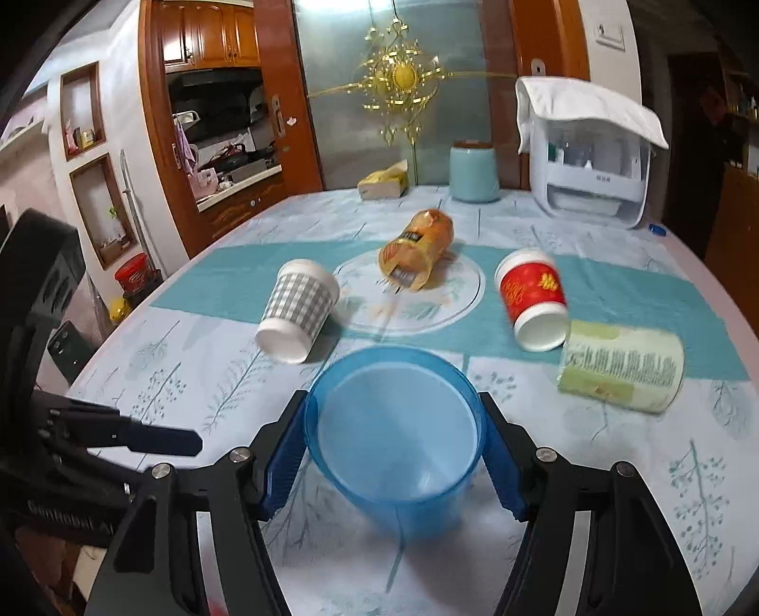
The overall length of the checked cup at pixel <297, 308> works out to 11.0 cm.
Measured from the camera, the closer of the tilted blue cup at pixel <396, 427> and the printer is the tilted blue cup.
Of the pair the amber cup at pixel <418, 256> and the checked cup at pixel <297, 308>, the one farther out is the amber cup.
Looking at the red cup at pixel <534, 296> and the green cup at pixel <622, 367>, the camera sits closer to the green cup.
